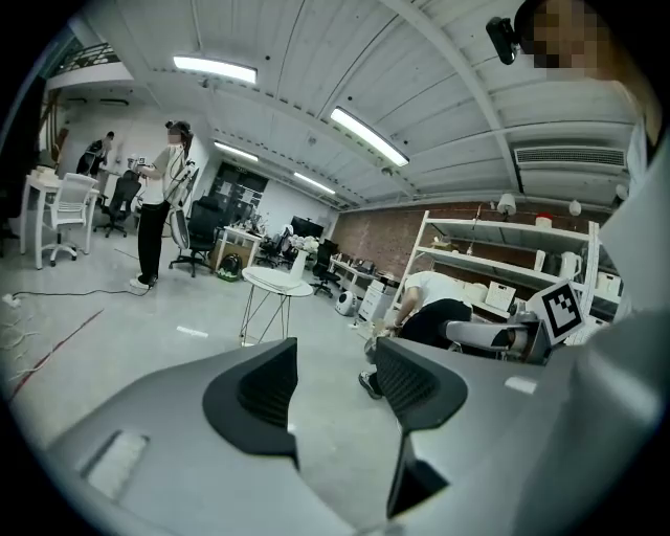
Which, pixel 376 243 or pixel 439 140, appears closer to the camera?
pixel 439 140

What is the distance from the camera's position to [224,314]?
53.46 inches

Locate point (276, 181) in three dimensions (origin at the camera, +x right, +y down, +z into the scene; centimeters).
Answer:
(-207.4, -270.3, 473.1)

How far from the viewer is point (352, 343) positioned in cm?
182.6

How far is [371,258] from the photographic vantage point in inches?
154.53

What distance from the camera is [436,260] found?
2.359 m

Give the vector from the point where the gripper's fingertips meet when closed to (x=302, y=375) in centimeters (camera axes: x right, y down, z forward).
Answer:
(-30.1, 83.4, 96.4)

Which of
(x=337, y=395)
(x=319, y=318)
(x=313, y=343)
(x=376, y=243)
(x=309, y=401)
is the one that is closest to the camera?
(x=309, y=401)

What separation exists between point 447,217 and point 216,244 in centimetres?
392.0

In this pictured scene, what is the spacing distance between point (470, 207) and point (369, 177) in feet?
7.577

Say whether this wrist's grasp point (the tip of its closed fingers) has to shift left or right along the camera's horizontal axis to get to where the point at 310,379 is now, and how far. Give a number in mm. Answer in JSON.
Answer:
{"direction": "left", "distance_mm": 233}

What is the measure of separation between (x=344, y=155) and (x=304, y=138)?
90.4cm

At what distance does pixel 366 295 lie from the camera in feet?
9.363

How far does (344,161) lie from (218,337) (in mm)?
3715

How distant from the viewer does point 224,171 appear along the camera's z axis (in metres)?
4.111

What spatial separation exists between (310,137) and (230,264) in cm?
274.2

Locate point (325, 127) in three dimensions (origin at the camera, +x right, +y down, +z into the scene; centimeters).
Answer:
(-22.7, -217.0, 206.7)

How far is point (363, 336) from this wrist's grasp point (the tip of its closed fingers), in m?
2.256

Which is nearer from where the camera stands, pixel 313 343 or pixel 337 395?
pixel 337 395

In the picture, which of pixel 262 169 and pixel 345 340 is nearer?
pixel 345 340

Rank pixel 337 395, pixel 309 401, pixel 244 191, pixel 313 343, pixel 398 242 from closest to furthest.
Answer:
pixel 309 401 < pixel 337 395 < pixel 313 343 < pixel 398 242 < pixel 244 191

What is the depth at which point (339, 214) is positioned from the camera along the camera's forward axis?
5862mm

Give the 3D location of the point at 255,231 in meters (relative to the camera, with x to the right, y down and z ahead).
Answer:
(-1.821, -0.676, 3.195)

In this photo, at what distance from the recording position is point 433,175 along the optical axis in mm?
2419

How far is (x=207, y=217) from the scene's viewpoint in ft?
6.510

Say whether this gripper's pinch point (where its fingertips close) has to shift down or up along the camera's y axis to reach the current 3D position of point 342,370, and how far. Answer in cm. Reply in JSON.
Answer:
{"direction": "down", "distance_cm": 93.9}

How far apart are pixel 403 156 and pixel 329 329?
8.375 feet
